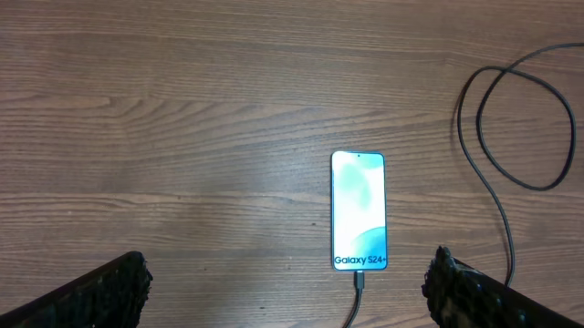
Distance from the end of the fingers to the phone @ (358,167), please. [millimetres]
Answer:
~329 millimetres
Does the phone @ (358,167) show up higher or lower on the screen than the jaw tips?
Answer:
higher
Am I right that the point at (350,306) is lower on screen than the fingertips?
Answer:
yes
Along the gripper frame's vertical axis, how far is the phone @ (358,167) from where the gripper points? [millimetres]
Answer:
down 111 millimetres
